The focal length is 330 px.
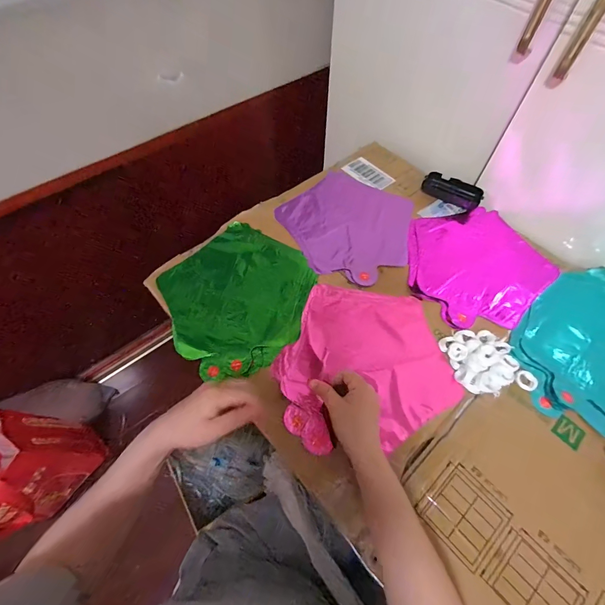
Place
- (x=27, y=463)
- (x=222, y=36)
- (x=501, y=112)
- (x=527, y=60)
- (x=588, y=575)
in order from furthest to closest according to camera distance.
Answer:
(x=27, y=463)
(x=222, y=36)
(x=501, y=112)
(x=527, y=60)
(x=588, y=575)

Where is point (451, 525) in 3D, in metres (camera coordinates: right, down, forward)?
(0.171, 0.258, 0.379)

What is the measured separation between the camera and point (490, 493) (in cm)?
39.5

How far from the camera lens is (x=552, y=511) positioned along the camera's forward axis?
387 mm

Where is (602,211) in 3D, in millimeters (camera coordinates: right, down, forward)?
(486, -148, 532)

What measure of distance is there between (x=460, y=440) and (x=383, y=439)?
0.327ft

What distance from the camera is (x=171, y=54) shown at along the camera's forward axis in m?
0.72

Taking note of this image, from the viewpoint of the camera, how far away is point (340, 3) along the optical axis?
0.70 metres

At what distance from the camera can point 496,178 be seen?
1.974 feet

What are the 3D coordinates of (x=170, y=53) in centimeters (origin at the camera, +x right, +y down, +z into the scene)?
(-28.8, -54.4, 71.7)

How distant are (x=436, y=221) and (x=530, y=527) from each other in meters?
0.48

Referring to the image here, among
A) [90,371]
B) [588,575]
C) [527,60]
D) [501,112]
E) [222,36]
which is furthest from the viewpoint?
[90,371]

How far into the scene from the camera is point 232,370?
45.9cm

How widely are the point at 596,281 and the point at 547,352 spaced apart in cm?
17.7

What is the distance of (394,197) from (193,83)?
551mm

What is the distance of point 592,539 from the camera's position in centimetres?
37.6

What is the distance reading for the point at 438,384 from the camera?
0.45m

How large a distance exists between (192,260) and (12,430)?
67.7 centimetres

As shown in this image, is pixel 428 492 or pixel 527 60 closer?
pixel 428 492

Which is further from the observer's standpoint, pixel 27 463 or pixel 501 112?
pixel 27 463

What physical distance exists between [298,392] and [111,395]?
1.06 metres

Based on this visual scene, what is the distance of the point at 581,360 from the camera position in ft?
1.55

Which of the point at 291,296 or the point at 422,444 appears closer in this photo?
the point at 422,444
